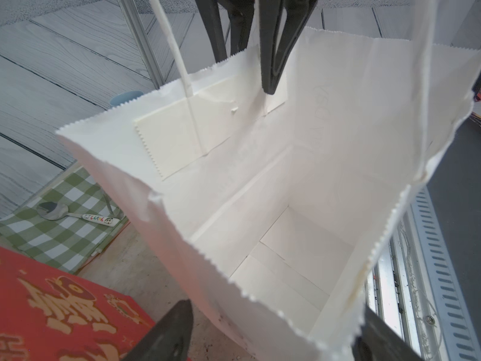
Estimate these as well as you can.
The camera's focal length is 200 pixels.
Operator: How much reach is still needed along the approach axis to get level with the bag at 263,189? No need to be exact.
Robot: 174 millimetres
